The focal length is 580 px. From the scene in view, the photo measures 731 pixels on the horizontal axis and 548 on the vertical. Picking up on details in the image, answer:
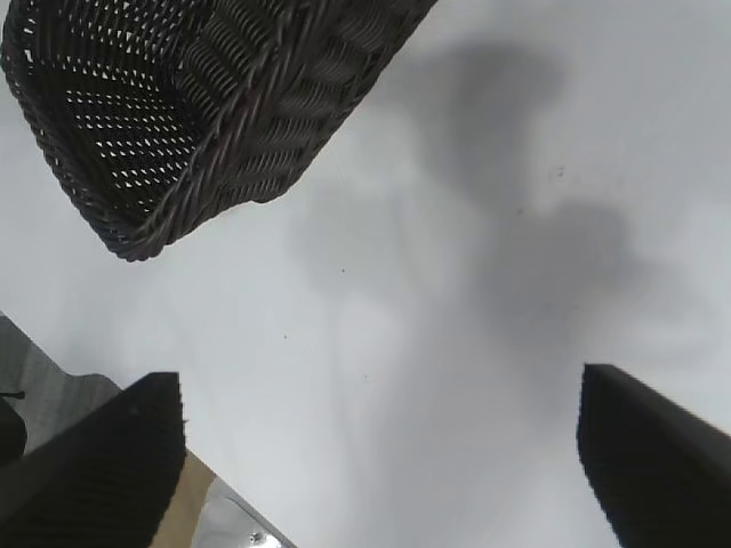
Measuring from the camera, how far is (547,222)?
0.275 metres

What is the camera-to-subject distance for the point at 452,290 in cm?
29.7

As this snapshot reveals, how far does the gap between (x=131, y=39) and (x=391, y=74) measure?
0.164 metres

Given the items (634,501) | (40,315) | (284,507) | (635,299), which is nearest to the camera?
(634,501)

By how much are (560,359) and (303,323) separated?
0.148 meters

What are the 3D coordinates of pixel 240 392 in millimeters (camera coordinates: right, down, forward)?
(-82, 83, 372)

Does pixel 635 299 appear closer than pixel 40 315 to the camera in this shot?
Yes

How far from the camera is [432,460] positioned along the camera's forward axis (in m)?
0.300

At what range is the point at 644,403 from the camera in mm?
99

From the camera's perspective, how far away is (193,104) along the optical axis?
375 mm

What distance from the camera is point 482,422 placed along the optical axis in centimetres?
28.6

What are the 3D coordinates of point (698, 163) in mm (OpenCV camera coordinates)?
(135, -40, 242)

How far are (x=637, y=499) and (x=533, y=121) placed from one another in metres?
0.215

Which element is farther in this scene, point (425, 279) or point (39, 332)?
point (39, 332)

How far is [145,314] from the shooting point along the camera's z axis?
423 mm

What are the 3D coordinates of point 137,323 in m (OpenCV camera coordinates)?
(-0.168, 0.045, 0.428)

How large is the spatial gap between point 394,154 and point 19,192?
36.2 cm

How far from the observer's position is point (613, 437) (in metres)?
0.107

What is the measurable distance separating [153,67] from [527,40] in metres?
0.228

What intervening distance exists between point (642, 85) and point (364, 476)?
238mm

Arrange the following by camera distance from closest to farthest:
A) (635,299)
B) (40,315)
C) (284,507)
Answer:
1. (635,299)
2. (284,507)
3. (40,315)

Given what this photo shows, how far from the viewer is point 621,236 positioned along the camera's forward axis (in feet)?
0.839

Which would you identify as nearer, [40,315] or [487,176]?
[487,176]
